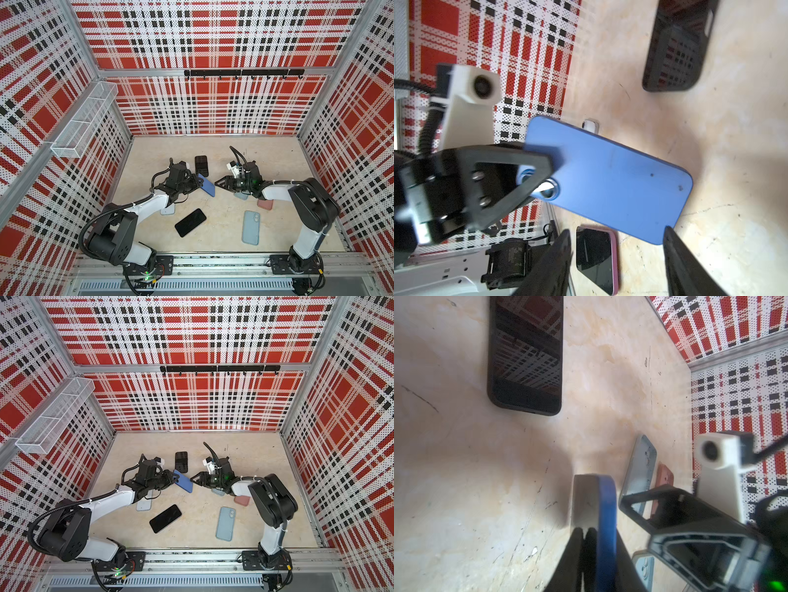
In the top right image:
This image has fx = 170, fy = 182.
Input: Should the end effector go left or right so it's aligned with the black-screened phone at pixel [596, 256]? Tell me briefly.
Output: Left, judging by the image.
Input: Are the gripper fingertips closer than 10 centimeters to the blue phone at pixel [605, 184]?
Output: yes
